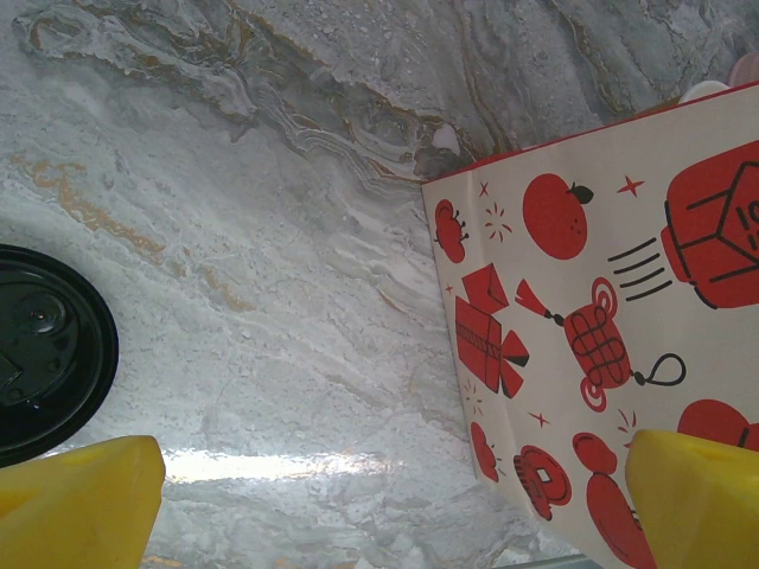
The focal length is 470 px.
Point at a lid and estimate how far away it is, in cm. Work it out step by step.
Pixel: (59, 340)
Opposite edges: (59, 262), (59, 443)
Span in the image = 443 - 262 = 181 px
Physical span ≈ 7.7 cm
Distance from the camera = focal length × physical span / span in the image = 470 × 7.7 / 181 = 20.0 cm
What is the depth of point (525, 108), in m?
0.332
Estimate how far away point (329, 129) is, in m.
0.267
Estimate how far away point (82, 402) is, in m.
0.201
